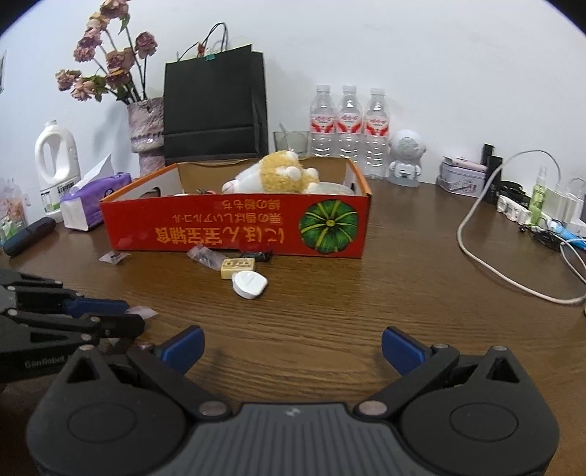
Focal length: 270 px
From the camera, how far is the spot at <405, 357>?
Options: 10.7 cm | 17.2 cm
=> 10.7 cm
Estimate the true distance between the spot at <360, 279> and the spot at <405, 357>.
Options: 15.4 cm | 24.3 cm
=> 15.4 cm
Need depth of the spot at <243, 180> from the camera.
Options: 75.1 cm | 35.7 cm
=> 35.7 cm
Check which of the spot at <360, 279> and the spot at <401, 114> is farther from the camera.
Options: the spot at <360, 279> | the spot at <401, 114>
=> the spot at <401, 114>
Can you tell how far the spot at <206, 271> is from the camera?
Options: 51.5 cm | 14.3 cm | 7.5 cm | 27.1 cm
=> 27.1 cm
